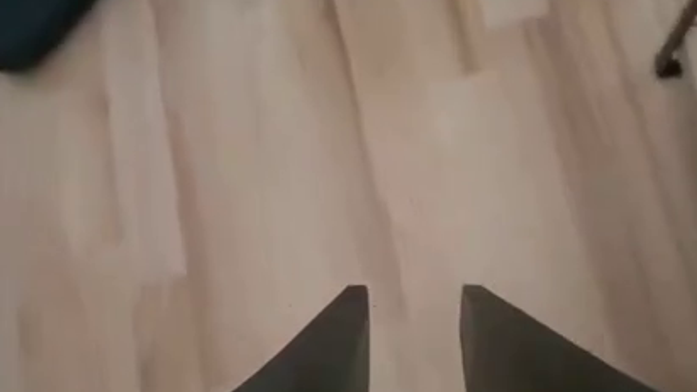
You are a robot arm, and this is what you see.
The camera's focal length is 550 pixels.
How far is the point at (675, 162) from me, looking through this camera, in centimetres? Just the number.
30.9
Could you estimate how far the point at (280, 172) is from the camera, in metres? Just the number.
0.372
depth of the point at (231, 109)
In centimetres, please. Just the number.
39.2
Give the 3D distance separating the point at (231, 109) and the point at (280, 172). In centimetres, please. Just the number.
6.1
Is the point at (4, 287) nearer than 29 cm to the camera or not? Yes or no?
no
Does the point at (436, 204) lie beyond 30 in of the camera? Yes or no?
no
